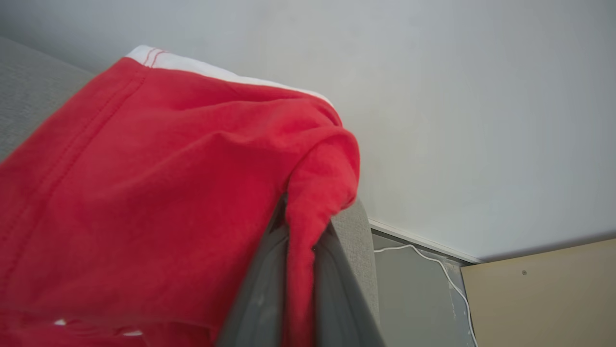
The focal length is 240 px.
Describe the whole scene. A gripper at the bottom of the view has hold of a red cloth with a white edge, which is draped in front of a grey surface. Behind it is a pale wall, with a thin white cord and a tan panel to the lower right.
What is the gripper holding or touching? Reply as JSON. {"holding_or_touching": "red fabric with a white edge"}
Depth reading at the spot at column 449, row 152, in inches? Approximately 16.1 in.
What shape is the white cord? Thin and curved
How far away does the pale wall located at column 481, row 121 sit from the point where this was shot, in inches? Approximately 13.4 in.
Which is closer to where the photo was taken from, the spot at column 515, row 48 or the spot at column 513, row 102? The spot at column 515, row 48.
Between the spot at column 544, row 17 and the pale wall located at column 481, row 121, what's the distance, in inches? Approximately 5.3 in.
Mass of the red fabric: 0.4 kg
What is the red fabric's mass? 0.4 kg
